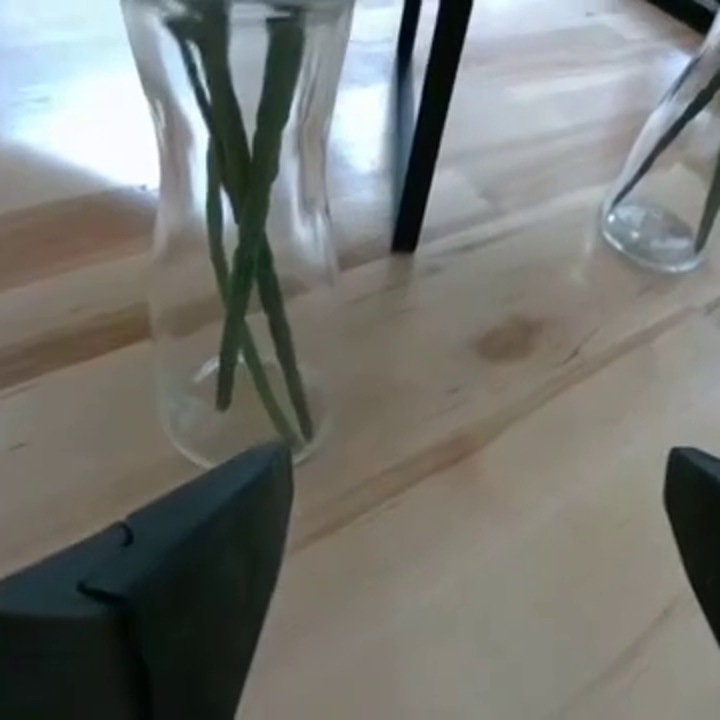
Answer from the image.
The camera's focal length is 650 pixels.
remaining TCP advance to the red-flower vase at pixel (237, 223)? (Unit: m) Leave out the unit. 0.059
